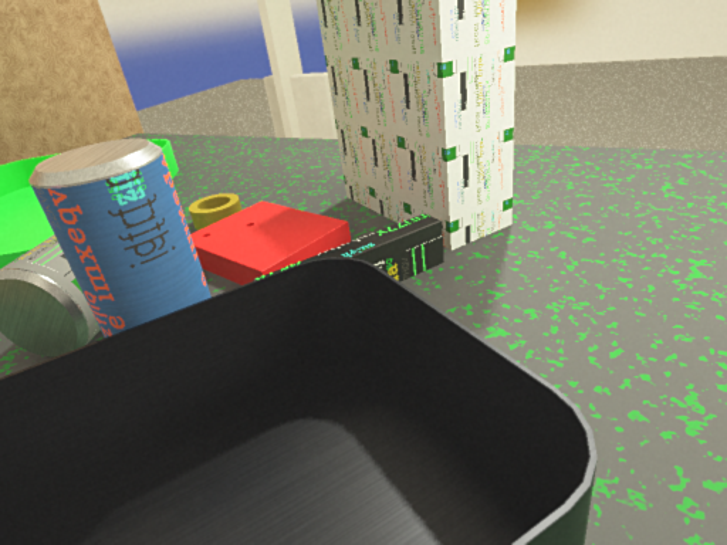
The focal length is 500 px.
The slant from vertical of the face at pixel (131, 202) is 0°.
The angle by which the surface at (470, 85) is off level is 90°.
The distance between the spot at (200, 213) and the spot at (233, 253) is 11 cm.
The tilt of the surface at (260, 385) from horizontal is 90°.
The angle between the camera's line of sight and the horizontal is 30°.
